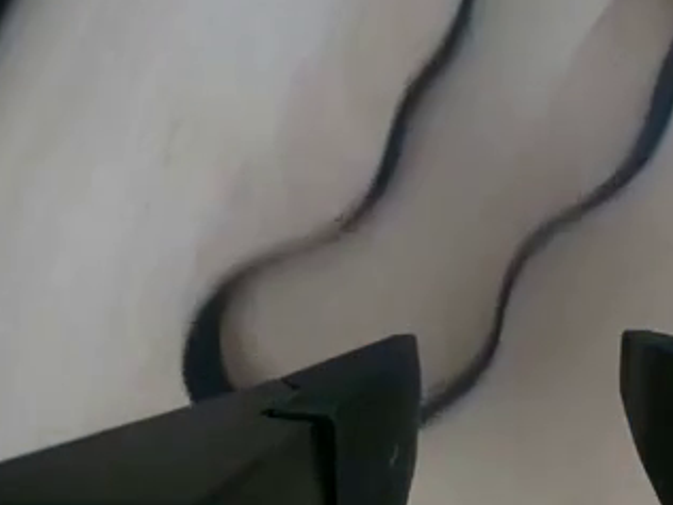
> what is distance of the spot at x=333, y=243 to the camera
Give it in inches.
About 5.9 in.
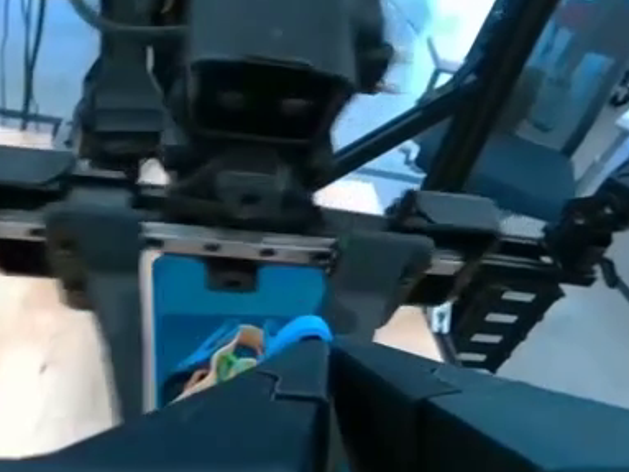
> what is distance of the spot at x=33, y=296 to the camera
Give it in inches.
About 18.6 in.
